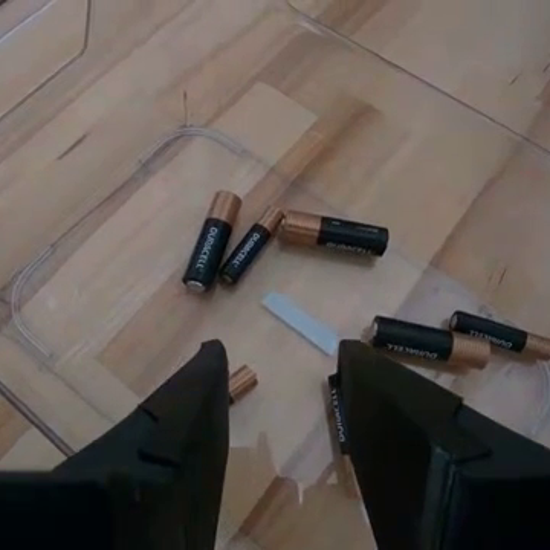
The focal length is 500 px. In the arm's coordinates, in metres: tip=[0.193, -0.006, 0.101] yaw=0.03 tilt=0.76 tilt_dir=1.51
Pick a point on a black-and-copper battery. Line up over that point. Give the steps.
Black-and-copper battery: pixel (223, 208)
Where the gripper would land: (231, 427)
Offset right in the image ≈ -0.005 m
Offset up in the image ≈ 0.097 m
Image right, in the arm's axes = (cos(yaw), sin(yaw)) = (cos(0.03), sin(0.03)) = (1.000, 0.030)
Image up, in the arm's axes = (-sin(yaw), cos(yaw)) = (-0.030, 1.000)
Move = offset right × image right + offset up × image up = -0.005 × (1.000, 0.030) + 0.097 × (-0.030, 1.000) = (-0.008, 0.097) m
New position = tip + move = (0.193, -0.006) + (-0.008, 0.097) = (0.185, 0.091) m
Length of the move = √((-0.008)² + 0.097²) = 0.097 m
Lined up to begin with (within 0.02 m)? 0.097 ≥ 0.02, so no
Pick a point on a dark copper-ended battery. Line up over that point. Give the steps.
Dark copper-ended battery: pixel (506, 336)
Where the gripper would land: (231, 427)
Offset right in the image ≈ 0.120 m
Offset up in the image ≈ 0.037 m
Image right, in the arm's axes = (cos(yaw), sin(yaw)) = (cos(0.03), sin(0.03)) = (1.000, 0.030)
Image up, in the arm's axes = (-sin(yaw), cos(yaw)) = (-0.030, 1.000)
Move = offset right × image right + offset up × image up = 0.120 × (1.000, 0.030) + 0.037 × (-0.030, 1.000) = (0.119, 0.041) m
New position = tip + move = (0.193, -0.006) + (0.119, 0.041) = (0.312, 0.035) m
Length of the move = √(0.119² + 0.041²) = 0.126 m
Lined up to begin with (within 0.02 m)? 0.126 ≥ 0.02, so no
